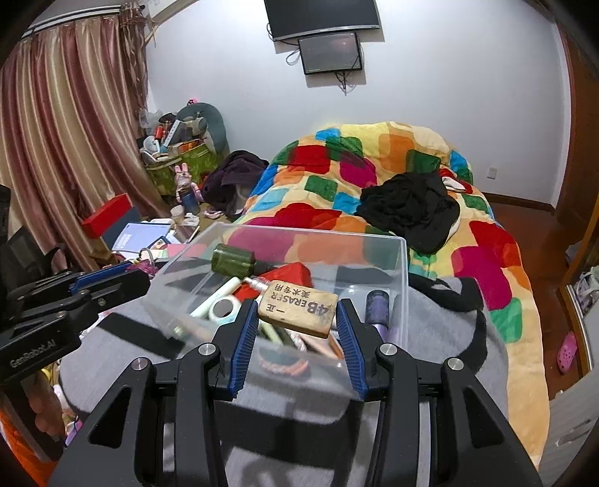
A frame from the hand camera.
What's the depth of the green bottle at column 232, row 260 in this frame? Answer in a sentence.

The camera is separated from the green bottle at column 232, row 260 by 29.9 centimeters.

Is it the purple tube at column 376, row 304 or the spot at column 443, row 270 that's farther from the camera? Answer in a sentence.

Given the purple tube at column 376, row 304 and the spot at column 443, row 270, the farther one from the lens is the spot at column 443, row 270.

At what distance from the camera does the tan eraser at column 298, row 309 appear? Answer in a sentence.

The tan eraser at column 298, row 309 is at a depth of 11.6 centimeters.

How far into the scene is the spot at column 102, row 193, counting from the camera? Answer in a sentence.

Along the camera's viewing axis, the spot at column 102, row 193 is 128.4 centimeters out.

depth check: the spot at column 324, row 376 beyond the spot at column 307, row 118? (yes/no)

No

Need depth of the spot at column 309, row 253 from the camera. Answer in a sentence.

Along the camera's viewing axis, the spot at column 309, row 253 is 28.9 centimeters out.

Tell me if the spot at column 116, row 336 is farther away than the bin at column 403, row 262. (yes/no)

Yes

Please tell me the depth of the spot at column 119, row 130 as seen from the camera. Answer in a sentence.

In camera coordinates, the spot at column 119, row 130 has a depth of 129.0 centimeters.

